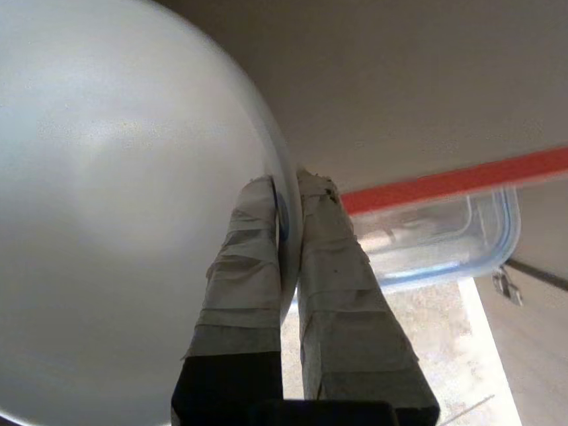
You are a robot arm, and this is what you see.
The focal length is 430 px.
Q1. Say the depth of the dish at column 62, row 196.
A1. 5.8 in

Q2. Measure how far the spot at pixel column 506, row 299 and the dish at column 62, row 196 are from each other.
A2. 18.9 in

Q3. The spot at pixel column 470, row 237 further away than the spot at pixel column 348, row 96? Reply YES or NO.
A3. YES

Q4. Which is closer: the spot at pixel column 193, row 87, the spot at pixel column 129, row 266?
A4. the spot at pixel column 193, row 87

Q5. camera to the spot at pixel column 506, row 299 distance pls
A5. 19.3 in

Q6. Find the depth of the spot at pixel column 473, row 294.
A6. 25.4 in

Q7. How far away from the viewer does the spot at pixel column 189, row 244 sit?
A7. 6.0 in

